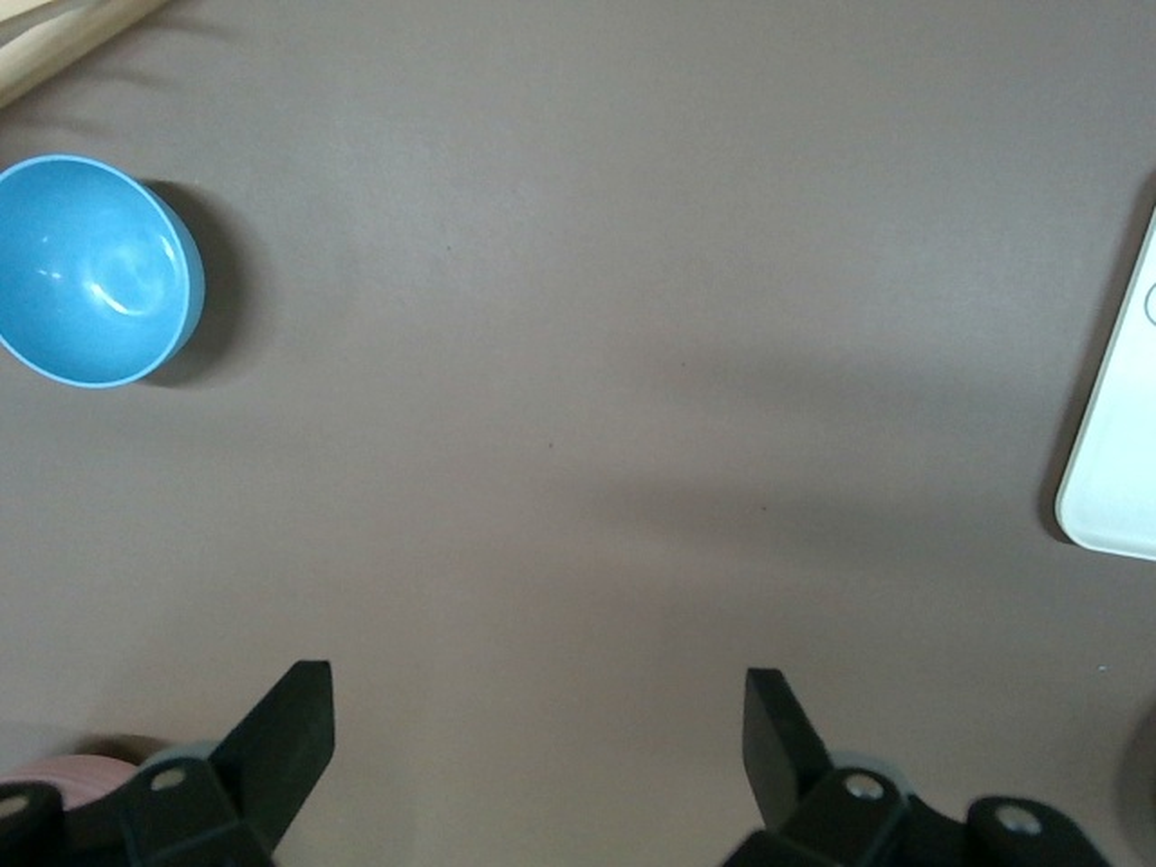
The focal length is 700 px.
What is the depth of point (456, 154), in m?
0.445
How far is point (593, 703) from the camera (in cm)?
52.8
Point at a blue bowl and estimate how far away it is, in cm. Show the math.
Pixel: (102, 275)
Endpoints: (102, 163), (102, 387)
Size in pixels = 387 - 163 = 224 px
Actual size ≈ 13.3 cm
Depth = focal length · actual size / size in pixels = 700 · 13.3 / 224 = 41.6 cm
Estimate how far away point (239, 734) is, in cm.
11.9
